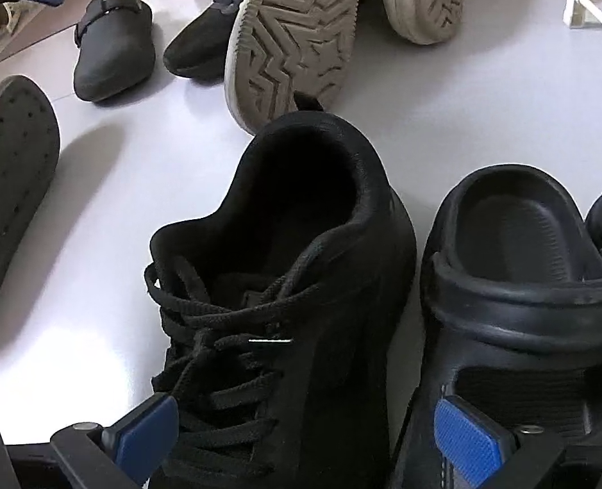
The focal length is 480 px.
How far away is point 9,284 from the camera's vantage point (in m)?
0.430

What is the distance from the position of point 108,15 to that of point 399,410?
23.49 inches

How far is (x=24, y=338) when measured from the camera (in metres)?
0.380

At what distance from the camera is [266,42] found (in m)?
0.352

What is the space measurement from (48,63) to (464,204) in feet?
2.749

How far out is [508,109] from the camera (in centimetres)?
36.8

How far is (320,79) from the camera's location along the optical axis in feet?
1.259

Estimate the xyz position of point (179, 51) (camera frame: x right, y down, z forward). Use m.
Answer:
(-0.129, -0.208, 0.473)

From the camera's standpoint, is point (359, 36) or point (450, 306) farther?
point (359, 36)

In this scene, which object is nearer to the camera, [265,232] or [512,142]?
[265,232]

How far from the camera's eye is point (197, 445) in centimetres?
18.8

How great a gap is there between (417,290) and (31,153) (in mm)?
411

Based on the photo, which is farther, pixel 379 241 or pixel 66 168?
pixel 66 168

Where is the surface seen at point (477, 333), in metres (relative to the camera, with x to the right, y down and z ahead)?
(0.066, 0.032, 0.169)

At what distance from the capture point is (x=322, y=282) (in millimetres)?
183

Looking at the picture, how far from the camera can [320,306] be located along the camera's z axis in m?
0.185

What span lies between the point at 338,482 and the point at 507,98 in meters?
0.339

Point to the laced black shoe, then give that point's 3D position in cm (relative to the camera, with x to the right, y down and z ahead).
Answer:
(277, 317), at (-0.9, 2.7, 17.6)
